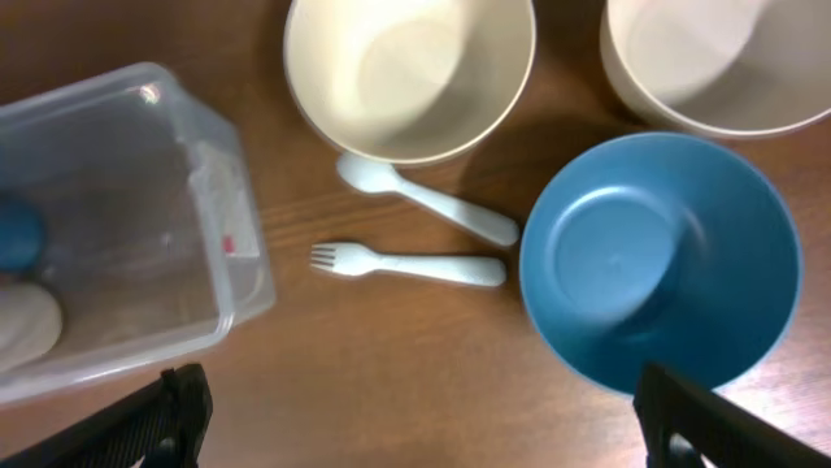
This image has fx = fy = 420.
- If you push the blue cup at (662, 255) sideways from its left side, as seen from the camera, does it move toward the gripper or away from the gripper?
- Away from the gripper
- Suppose the picture is rotated 270 degrees counterclockwise. Is the blue cup then in the bottom or top half?
- Bottom
